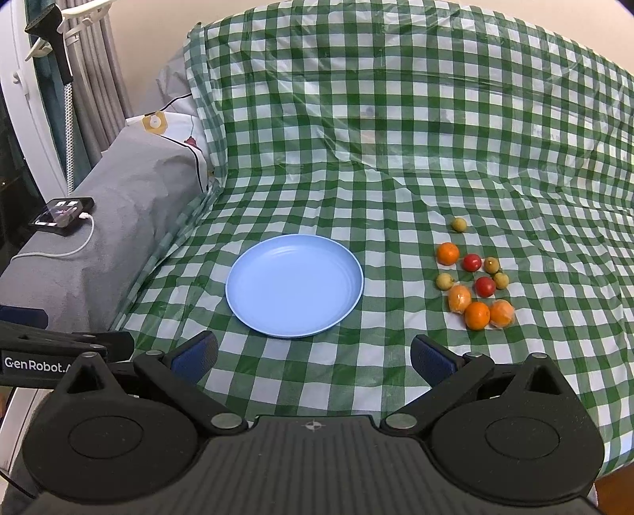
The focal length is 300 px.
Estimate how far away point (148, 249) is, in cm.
46.0
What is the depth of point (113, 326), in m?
0.373
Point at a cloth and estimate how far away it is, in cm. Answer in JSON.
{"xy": [357, 124], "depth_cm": 60.4}
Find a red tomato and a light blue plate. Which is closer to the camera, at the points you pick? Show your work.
Red tomato: at (485, 285), depth ≈ 39.1 cm
Light blue plate: at (293, 285), depth ≈ 43.8 cm
Depths: 39.1 < 43.8
Closer to the camera: red tomato
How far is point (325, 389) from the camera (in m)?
0.322
